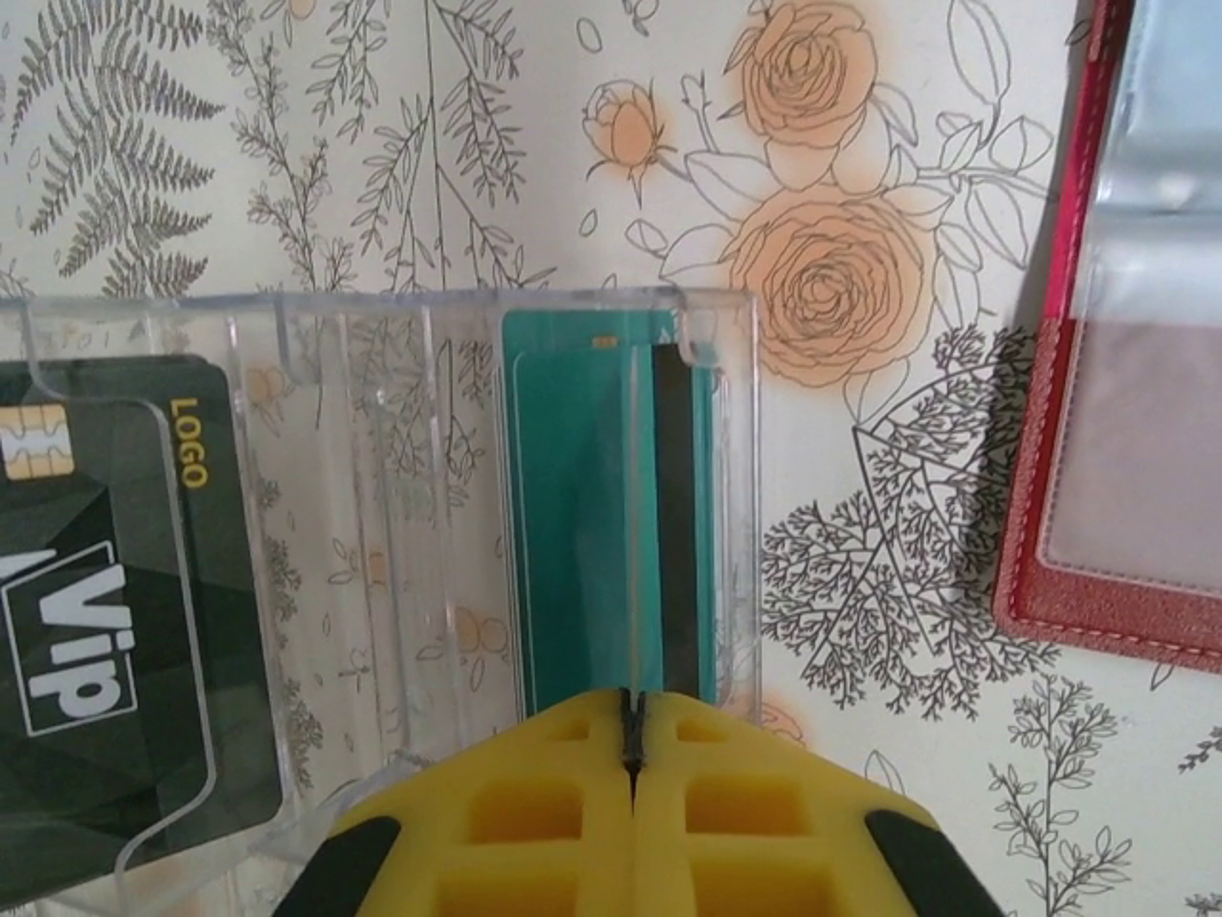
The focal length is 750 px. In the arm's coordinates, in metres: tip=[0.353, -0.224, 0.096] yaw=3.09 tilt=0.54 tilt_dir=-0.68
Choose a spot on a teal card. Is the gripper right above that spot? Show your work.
Teal card: pixel (583, 518)
Going straight down, the gripper lands at: (786, 568)
Error right in the picture ≈ -0.026 m
Error up in the picture ≈ 0.018 m
Picture right, in the arm's axes = (cos(yaw), sin(yaw)) = (cos(3.09), sin(3.09)) = (-0.999, 0.052)
Picture up, in the arm's axes = (-sin(yaw), cos(yaw)) = (-0.052, -0.999)
Move = error right × picture right + error up × picture up = -0.026 × (-0.999, 0.052) + 0.018 × (-0.052, -0.999) = (0.025, -0.019) m
New position = tip + move = (0.353, -0.224) + (0.025, -0.019) = (0.378, -0.243) m
Distance to move = √(0.025² + (-0.019)²) = 0.031 m
Lined up (within 0.02 m)? 0.031 ≥ 0.02, so no
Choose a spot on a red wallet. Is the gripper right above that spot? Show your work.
Red wallet: pixel (1117, 480)
Going straight down, the gripper lands at: (786, 568)
Error right in the picture ≈ 0.060 m
Error up in the picture ≈ 0.024 m
Picture right, in the arm's axes = (cos(yaw), sin(yaw)) = (cos(3.09), sin(3.09)) = (-0.999, 0.052)
Picture up, in the arm's axes = (-sin(yaw), cos(yaw)) = (-0.052, -0.999)
Move = error right × picture right + error up × picture up = 0.060 × (-0.999, 0.052) + 0.024 × (-0.052, -0.999) = (-0.061, -0.021) m
New position = tip + move = (0.353, -0.224) + (-0.061, -0.021) = (0.292, -0.245) m
Distance to move = √((-0.061)² + (-0.021)²) = 0.065 m
Lined up (within 0.02 m)? 0.065 ≥ 0.02, so no
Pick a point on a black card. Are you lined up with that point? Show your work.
Black card: pixel (96, 612)
Going straight down, the gripper lands at: (786, 568)
Error right in the picture ≈ -0.091 m
Error up in the picture ≈ 0.006 m (measured in the arm's xy plane; from this camera angle, the point appears below the landing spot)
Picture right, in the arm's axes = (cos(yaw), sin(yaw)) = (cos(3.09), sin(3.09)) = (-0.999, 0.052)
Picture up, in the arm's axes = (-sin(yaw), cos(yaw)) = (-0.052, -0.999)
Move = error right × picture right + error up × picture up = -0.091 × (-0.999, 0.052) + 0.006 × (-0.052, -0.999) = (0.091, -0.011) m
New position = tip + move = (0.353, -0.224) + (0.091, -0.011) = (0.444, -0.235) m
Distance to move = √(0.091² + (-0.011)²) = 0.092 m
Lined up (within 0.02 m)? 0.092 ≥ 0.02, so no
